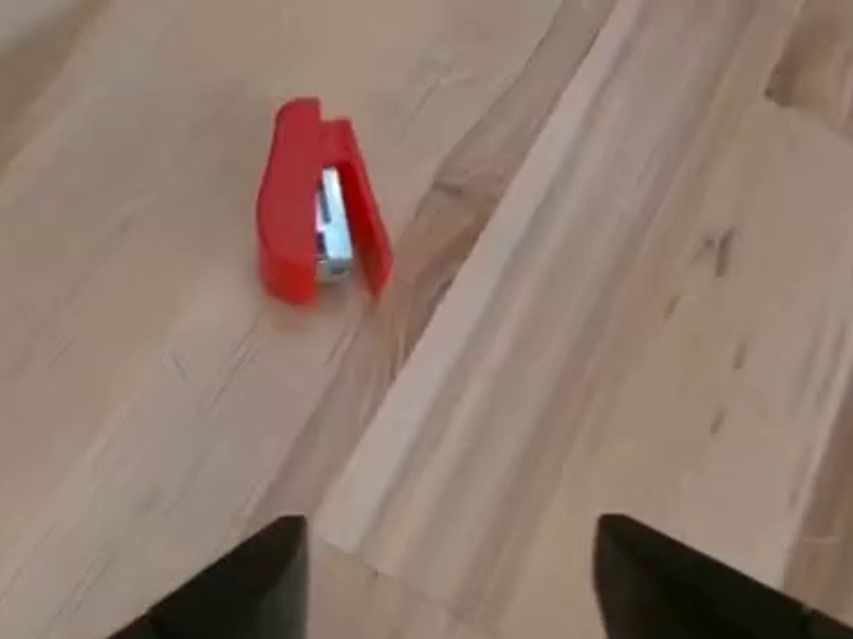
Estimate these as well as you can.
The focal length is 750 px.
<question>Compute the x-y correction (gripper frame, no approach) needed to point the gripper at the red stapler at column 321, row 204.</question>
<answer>left: 0.025 m; up: 0.043 m</answer>
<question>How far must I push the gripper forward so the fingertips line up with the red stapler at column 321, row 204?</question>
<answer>approximately 0.055 m</answer>
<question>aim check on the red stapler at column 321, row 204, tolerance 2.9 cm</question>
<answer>no</answer>
